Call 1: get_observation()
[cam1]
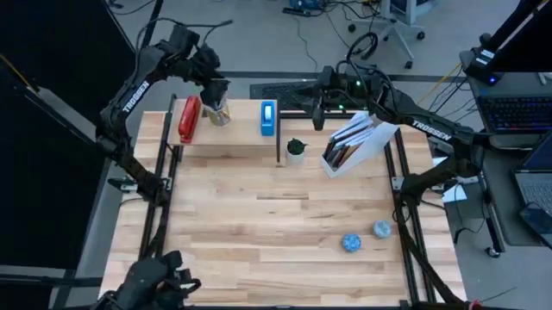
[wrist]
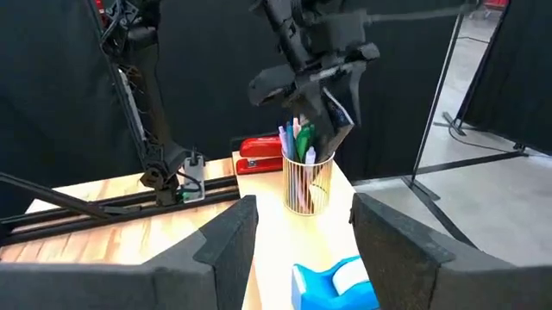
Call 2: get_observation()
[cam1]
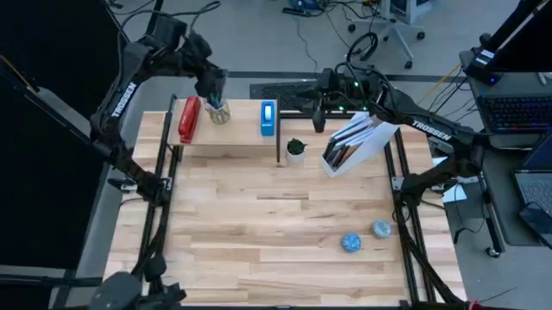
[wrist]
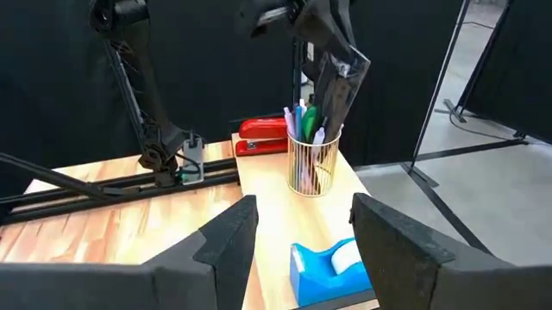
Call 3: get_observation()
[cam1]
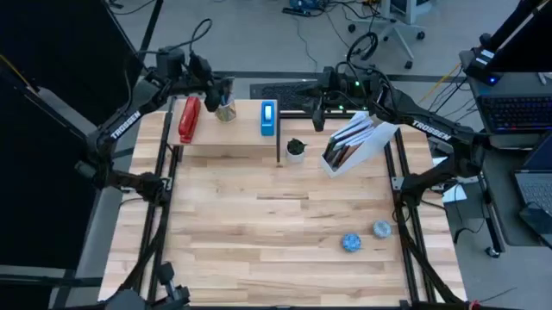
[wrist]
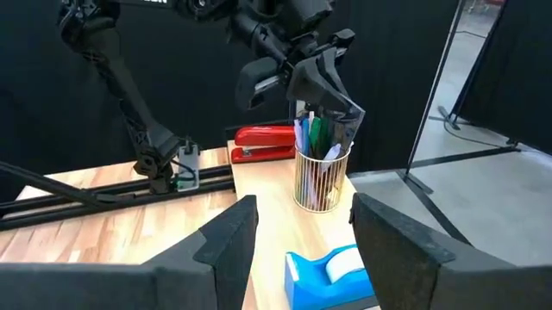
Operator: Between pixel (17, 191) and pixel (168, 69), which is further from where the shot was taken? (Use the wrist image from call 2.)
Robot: pixel (168, 69)
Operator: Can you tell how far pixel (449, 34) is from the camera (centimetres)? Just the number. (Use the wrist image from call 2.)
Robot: 150.7
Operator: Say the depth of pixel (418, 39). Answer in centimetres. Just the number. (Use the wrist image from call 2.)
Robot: 149.3
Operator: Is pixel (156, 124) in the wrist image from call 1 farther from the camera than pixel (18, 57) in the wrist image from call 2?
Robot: no
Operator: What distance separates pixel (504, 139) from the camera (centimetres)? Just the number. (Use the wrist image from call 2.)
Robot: 225.5
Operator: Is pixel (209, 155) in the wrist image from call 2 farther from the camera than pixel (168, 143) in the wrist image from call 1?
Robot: yes
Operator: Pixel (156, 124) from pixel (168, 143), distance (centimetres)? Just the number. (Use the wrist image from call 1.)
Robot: 5.5
